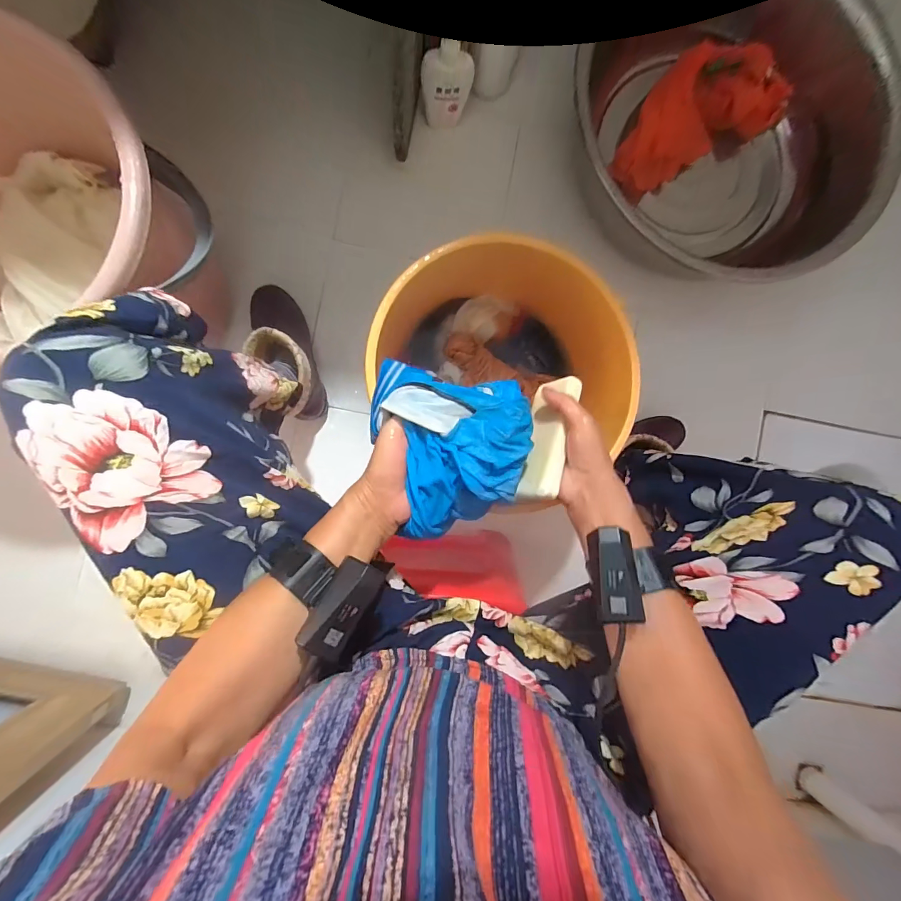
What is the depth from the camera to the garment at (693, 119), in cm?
76.6
